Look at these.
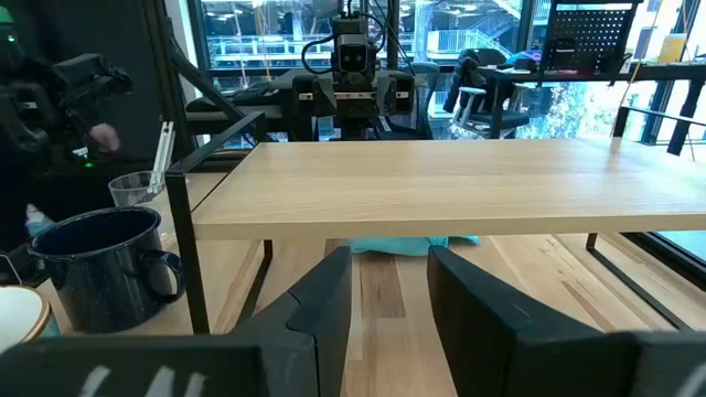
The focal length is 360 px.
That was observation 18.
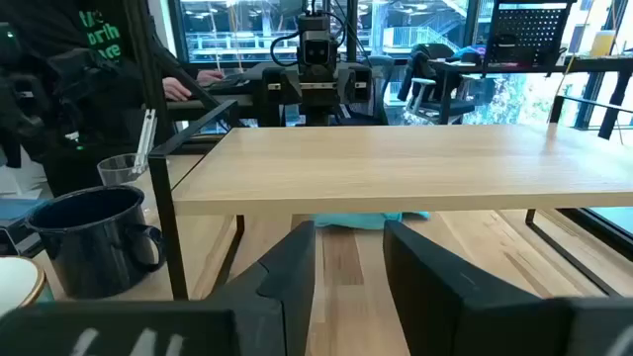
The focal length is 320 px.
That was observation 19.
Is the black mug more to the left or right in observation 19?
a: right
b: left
b
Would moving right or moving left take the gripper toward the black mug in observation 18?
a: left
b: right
a
